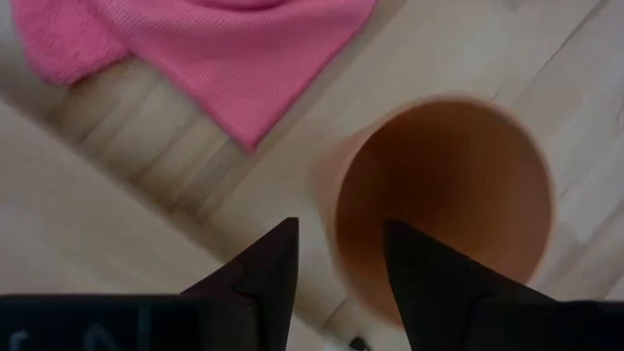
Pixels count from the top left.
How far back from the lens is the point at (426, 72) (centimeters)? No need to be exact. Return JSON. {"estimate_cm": 24}
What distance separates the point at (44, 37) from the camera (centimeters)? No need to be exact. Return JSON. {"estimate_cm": 18}
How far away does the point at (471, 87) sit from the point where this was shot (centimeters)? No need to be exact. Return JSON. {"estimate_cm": 24}
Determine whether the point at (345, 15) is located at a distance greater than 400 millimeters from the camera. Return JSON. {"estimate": false}
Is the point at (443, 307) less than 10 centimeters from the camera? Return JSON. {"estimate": true}
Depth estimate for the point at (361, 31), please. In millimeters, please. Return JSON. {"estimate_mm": 227}
